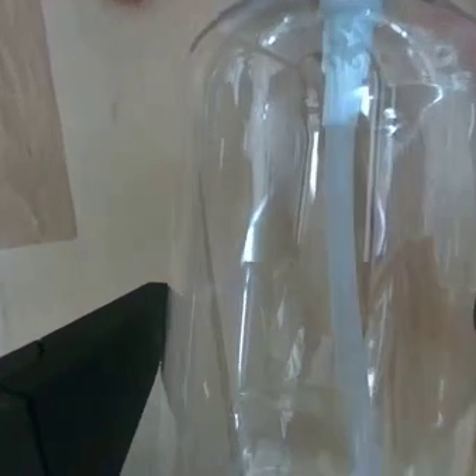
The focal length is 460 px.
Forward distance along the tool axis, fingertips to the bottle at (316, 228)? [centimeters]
1.9 cm

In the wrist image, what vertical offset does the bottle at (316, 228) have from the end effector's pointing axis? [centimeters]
up by 1.1 cm

